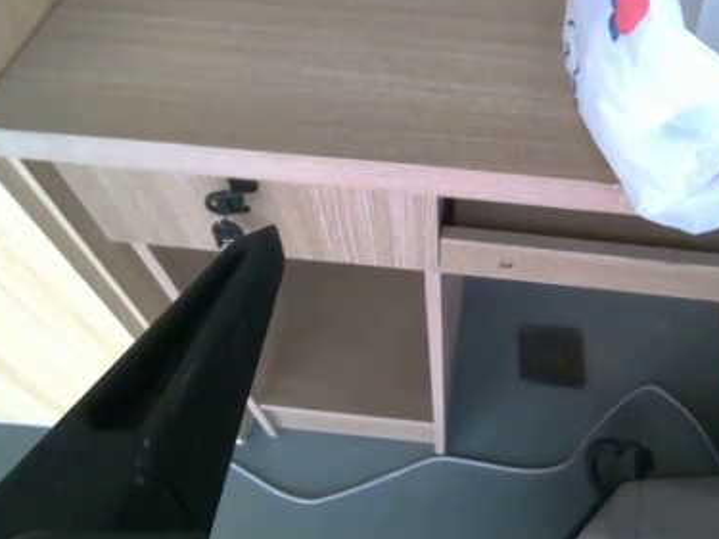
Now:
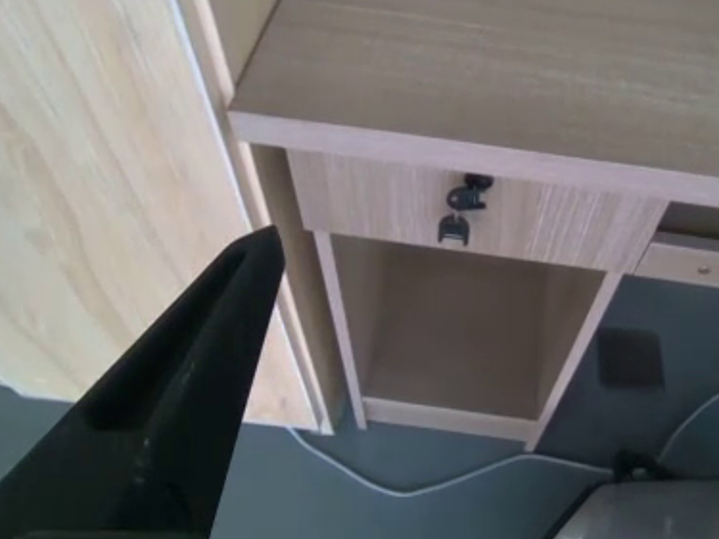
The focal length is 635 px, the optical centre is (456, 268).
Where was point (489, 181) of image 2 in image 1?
[254, 184]
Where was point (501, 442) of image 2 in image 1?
[409, 445]
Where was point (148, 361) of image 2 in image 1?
on the gripper
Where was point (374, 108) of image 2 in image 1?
[116, 116]
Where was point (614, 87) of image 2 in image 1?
[373, 82]
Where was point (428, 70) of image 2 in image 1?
[183, 75]
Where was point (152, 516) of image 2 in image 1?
on the gripper
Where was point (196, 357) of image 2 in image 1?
on the gripper
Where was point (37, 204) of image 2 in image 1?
out of view
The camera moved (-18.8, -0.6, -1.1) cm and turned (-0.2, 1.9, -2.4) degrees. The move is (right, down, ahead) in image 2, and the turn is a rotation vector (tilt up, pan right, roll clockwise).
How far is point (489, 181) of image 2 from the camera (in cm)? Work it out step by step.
Same point in image 1: (254, 184)
Lens distortion: small
Corrected for the turn = (254, 184) rotated by (0.2, -1.9, 2.4) degrees = (234, 172)
Shift in x = 234 - 489 = -255 px
Pixels from centre = 234 - 456 = -222 px
Depth = (focal length * move right - pixels from centre * move ahead) / shift = (635 * (-18.8) - (-222) * (-1.1)) / (-255) = (-11938 - 244.2) / (-255) = -12182.2 / (-255) = 47.8 cm
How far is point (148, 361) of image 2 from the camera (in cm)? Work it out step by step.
Same point in image 1: it moves with the camera, so can't triangulate
Depth ≈ 9.4 cm
